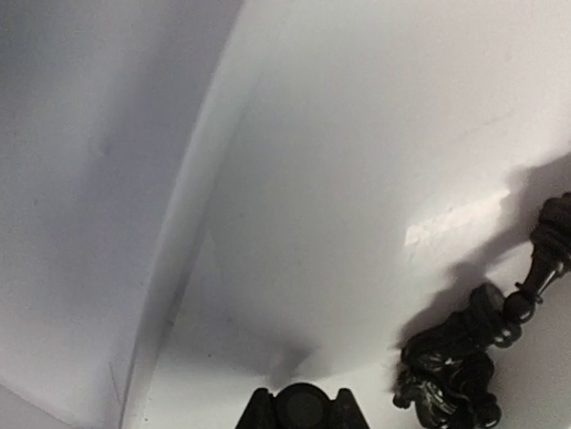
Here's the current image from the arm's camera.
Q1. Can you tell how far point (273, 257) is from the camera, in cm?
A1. approx. 8.9 centimeters

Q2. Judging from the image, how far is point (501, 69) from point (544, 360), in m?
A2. approx. 0.077 meters

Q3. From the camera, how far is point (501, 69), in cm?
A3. approx. 6.9 centimeters

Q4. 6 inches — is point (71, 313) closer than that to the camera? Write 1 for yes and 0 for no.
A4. 1

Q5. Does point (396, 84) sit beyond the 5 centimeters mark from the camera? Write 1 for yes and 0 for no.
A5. 1

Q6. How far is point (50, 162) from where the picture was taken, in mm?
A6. approx. 84 millimeters

